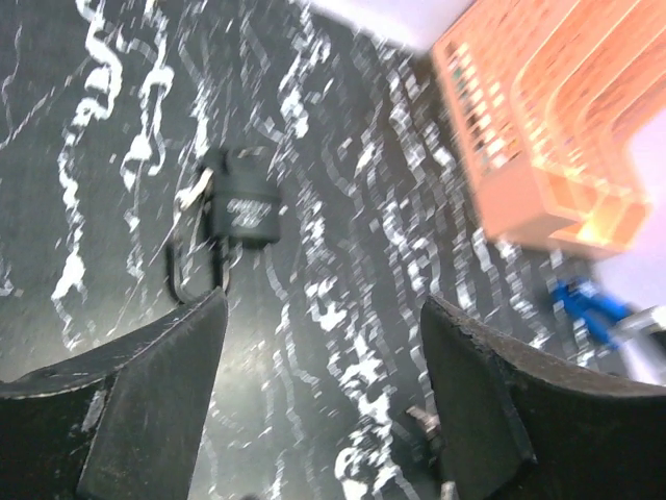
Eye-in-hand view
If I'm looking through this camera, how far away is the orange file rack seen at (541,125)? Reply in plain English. Estimated at 0.540 m.
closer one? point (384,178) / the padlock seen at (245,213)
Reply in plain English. The padlock seen at (245,213) is closer.
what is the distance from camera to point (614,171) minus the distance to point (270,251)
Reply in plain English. 0.329 m, approximately.
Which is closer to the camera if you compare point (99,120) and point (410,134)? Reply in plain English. It looks like point (99,120) is nearer.
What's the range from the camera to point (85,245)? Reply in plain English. Roughly 0.260 m from the viewpoint.
